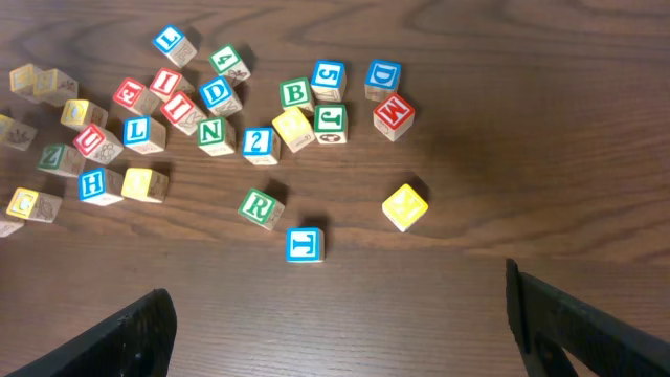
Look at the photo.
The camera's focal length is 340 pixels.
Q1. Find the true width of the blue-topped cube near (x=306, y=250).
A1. It's about 3.5 cm across.

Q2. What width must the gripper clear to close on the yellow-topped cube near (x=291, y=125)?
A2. I'd estimate 3.0 cm.

